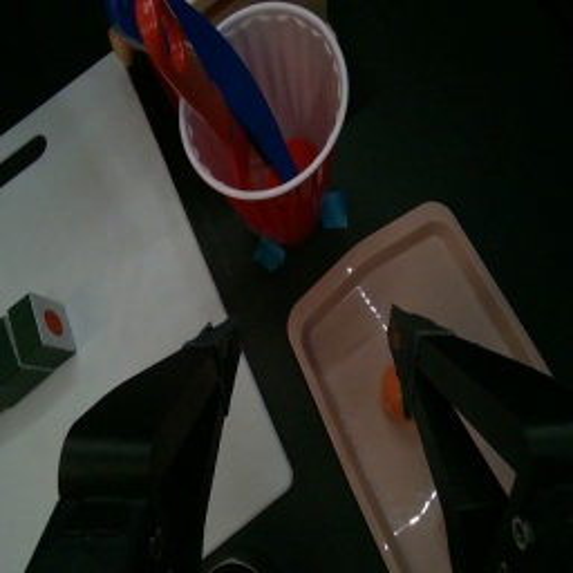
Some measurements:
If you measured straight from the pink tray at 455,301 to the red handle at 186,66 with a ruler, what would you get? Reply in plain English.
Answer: The estimated distance from the red handle at 186,66 to the pink tray at 455,301 is 23.5 cm.
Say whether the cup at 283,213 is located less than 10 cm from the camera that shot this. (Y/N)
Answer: N
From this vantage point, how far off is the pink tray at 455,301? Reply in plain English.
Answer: The pink tray at 455,301 has a depth from the camera of 27.7 cm.
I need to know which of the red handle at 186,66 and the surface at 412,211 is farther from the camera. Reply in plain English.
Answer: Of the red handle at 186,66 and the surface at 412,211, the more distant from the viewpoint is the surface at 412,211.
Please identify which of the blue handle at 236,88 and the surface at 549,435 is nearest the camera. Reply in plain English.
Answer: Weighing the blue handle at 236,88 against the surface at 549,435 for camera distance, the nearer is the surface at 549,435.
